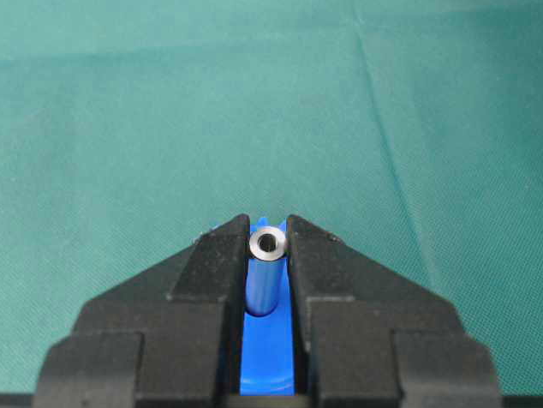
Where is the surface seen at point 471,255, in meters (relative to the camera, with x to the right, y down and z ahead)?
(0.093, 0.024, 0.260)

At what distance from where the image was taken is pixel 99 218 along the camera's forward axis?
0.868 ft

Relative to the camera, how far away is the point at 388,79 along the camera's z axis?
0.31 meters

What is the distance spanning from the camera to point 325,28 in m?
0.32

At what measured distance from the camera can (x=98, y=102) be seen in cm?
29.6

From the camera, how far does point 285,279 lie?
0.20 meters

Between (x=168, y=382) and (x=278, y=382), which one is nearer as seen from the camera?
(x=168, y=382)

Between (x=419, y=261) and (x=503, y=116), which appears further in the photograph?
(x=503, y=116)

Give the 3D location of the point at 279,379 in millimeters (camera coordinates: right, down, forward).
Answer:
(3, 60, 189)

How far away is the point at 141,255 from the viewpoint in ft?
0.84

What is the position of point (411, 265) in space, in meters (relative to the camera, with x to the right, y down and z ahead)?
(0.065, 0.028, 0.257)

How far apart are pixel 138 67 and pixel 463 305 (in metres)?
0.21

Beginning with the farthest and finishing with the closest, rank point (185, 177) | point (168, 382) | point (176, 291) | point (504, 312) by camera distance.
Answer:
point (185, 177), point (504, 312), point (176, 291), point (168, 382)

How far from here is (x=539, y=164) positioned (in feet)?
0.93

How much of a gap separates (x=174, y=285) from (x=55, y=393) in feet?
0.10

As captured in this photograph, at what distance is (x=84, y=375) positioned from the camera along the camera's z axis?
0.255 feet

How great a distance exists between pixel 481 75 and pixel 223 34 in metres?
0.15

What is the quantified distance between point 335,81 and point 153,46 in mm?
104

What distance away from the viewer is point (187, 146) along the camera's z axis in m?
0.28

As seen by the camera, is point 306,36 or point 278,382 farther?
point 306,36

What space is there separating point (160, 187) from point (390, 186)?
0.373 ft

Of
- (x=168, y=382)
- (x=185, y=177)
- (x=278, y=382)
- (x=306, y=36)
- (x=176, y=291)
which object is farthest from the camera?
(x=306, y=36)

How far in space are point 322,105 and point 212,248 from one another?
0.631 ft
